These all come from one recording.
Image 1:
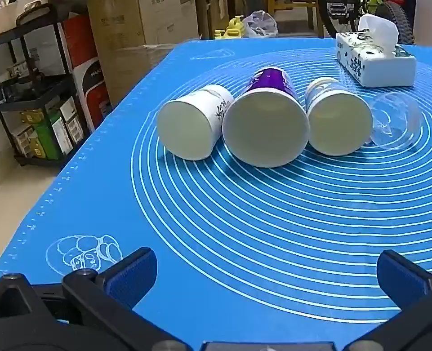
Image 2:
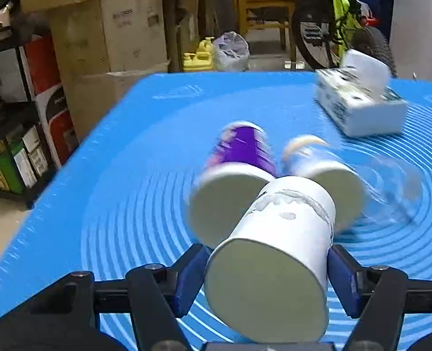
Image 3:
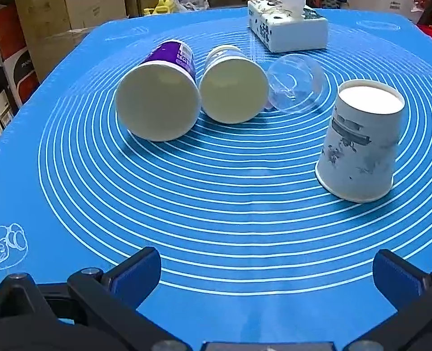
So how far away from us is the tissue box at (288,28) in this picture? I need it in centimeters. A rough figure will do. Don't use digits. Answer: Forty-three centimetres
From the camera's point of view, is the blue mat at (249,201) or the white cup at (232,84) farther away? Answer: The white cup
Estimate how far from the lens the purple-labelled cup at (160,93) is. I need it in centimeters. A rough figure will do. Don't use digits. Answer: Twenty-nine centimetres
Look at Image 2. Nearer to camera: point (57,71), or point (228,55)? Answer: Point (57,71)
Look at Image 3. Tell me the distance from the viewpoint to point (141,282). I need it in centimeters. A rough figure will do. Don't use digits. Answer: Thirteen centimetres
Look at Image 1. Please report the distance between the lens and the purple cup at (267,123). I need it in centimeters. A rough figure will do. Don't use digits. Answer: Thirty centimetres
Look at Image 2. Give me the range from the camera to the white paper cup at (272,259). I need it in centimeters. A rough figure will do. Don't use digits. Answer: Twelve centimetres
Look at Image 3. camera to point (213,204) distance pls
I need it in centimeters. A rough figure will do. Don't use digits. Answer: Twenty-six centimetres
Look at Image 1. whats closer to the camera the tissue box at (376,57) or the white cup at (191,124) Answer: The white cup
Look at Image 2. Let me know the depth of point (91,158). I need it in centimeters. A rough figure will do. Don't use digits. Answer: Forty-two centimetres
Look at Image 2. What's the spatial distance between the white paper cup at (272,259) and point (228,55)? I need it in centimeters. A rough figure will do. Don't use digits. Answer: One hundred eighty centimetres
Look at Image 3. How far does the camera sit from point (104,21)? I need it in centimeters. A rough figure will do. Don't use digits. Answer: One hundred thirteen centimetres
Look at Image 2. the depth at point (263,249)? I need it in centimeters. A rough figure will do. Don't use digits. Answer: Twelve centimetres
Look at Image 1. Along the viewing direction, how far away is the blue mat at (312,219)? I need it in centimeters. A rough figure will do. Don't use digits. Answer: Twenty-seven centimetres
